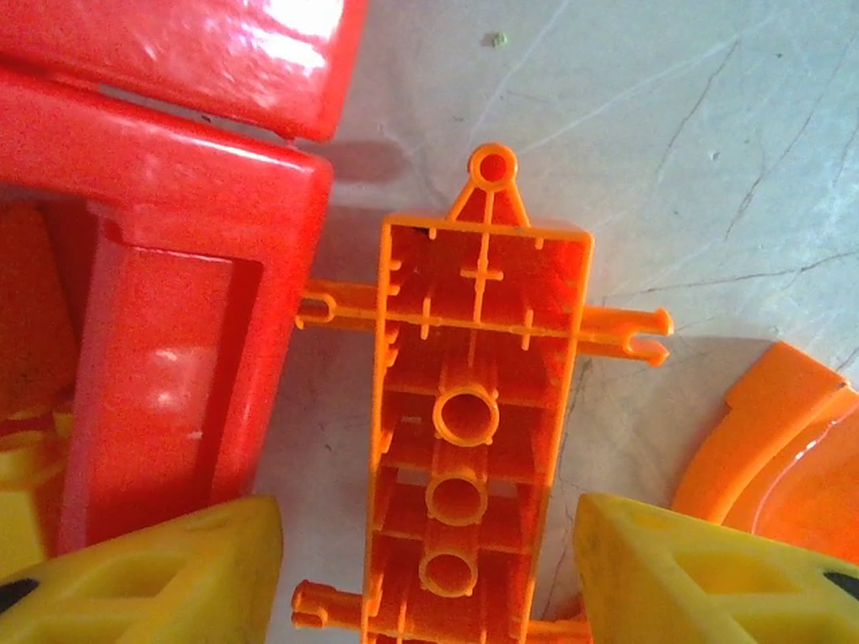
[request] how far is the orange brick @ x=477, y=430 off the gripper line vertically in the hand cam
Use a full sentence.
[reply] In the gripper's own frame, the orange brick @ x=477, y=430's up/down displacement from the approach line is 1.7 cm up.
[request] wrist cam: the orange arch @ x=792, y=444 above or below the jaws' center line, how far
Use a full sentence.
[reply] In the tool frame, the up-or-down offset from the tool line to the orange arch @ x=792, y=444 is 0.8 cm up.
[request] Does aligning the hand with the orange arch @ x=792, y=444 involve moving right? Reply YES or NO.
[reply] YES.
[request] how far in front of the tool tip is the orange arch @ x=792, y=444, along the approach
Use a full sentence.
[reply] Projected onto the approach axis, the distance from the fingertips to the orange arch @ x=792, y=444 comes to 1.1 cm.
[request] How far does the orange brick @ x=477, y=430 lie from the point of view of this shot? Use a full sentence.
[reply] The estimated depth of the orange brick @ x=477, y=430 from the camera is 8.9 cm.
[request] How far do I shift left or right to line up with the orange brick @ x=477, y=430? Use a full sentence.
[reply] The side-to-side move that centers the gripper on the orange brick @ x=477, y=430 is 0.9 cm to the right.
